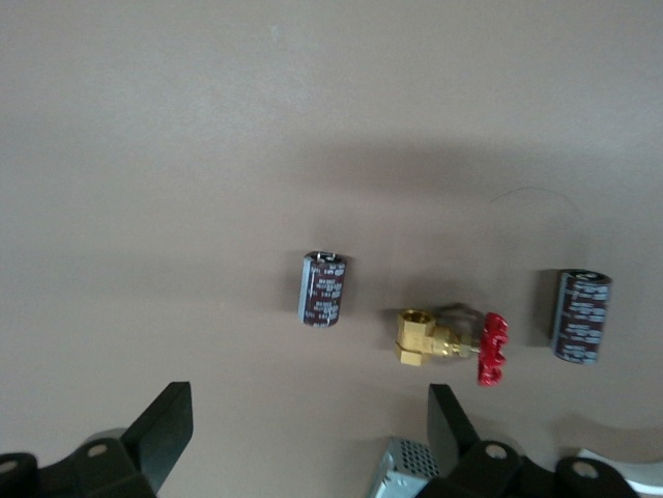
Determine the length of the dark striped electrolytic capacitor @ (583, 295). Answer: 2.5 inches.
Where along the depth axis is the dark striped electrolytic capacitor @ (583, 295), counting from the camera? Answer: 10.5 inches.
